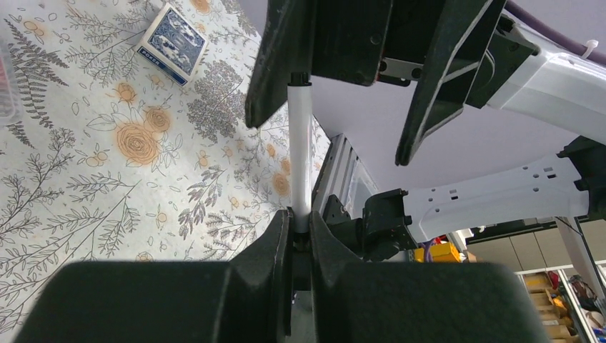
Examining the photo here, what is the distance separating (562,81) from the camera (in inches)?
9.70

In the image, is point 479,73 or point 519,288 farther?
point 479,73

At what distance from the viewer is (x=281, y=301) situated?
71mm

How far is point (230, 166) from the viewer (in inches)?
15.66

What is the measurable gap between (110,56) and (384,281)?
1.214ft

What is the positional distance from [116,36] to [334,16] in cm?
27.5

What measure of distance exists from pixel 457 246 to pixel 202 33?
3.017ft

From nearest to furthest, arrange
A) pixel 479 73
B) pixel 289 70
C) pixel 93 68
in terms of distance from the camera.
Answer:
1. pixel 289 70
2. pixel 479 73
3. pixel 93 68

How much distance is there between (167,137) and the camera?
33.3cm

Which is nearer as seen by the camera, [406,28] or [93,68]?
[406,28]

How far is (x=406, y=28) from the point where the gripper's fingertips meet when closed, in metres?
0.118

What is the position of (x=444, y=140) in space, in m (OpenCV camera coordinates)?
(0.321, -0.079, 0.704)

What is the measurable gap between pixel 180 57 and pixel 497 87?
333mm

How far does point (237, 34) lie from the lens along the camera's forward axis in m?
0.517

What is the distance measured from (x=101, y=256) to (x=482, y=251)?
4948mm

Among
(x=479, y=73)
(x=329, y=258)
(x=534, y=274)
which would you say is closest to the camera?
(x=329, y=258)

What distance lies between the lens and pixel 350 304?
3.5cm

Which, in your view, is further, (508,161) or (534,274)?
(534,274)

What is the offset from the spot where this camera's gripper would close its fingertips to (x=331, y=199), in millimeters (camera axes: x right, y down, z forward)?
(52, 27, 421)

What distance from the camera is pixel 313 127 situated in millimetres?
633

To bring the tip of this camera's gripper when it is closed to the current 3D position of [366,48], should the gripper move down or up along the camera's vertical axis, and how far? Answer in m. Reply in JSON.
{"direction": "up", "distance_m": 0.088}

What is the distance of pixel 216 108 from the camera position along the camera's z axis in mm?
415

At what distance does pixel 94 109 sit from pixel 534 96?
0.386 metres

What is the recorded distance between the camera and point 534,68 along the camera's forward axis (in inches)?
9.30

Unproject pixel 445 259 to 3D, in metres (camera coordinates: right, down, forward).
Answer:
(0.367, 0.221, 0.794)

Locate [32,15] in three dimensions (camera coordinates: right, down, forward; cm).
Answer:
(-23.4, -13.7, 26.3)

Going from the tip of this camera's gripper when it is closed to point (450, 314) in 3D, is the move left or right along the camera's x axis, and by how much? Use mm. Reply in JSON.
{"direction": "right", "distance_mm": 17}
